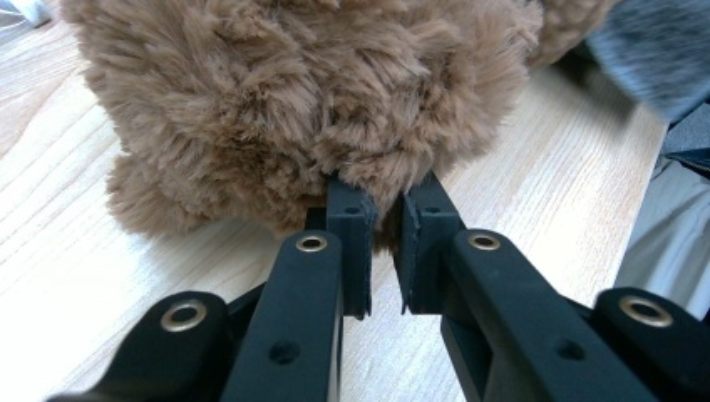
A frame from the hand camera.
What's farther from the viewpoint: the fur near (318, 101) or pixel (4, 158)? pixel (4, 158)
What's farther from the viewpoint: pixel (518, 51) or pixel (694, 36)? pixel (694, 36)
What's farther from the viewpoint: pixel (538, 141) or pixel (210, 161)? pixel (538, 141)
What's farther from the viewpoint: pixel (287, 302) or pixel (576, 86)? pixel (576, 86)
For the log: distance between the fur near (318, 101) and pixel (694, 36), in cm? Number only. 19.7
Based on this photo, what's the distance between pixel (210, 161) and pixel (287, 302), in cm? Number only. 5.5
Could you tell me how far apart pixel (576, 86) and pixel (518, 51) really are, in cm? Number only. 15.7
